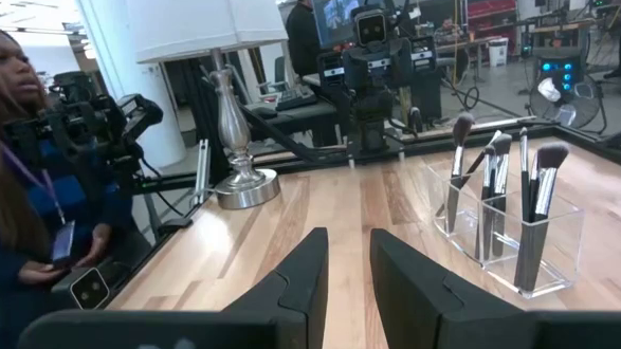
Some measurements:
Does the spot at pixel [137, 29] appear deeper in the image than the spot at pixel [567, 21]? Answer yes or no. -> No
Of the spot at pixel [367, 282] and the spot at pixel [600, 185], which is a longer way from the camera? -> spot at pixel [600, 185]
Need depth of the spot at pixel [519, 281] from the camera. Give it in metres. Leave out the unit. -> 0.316
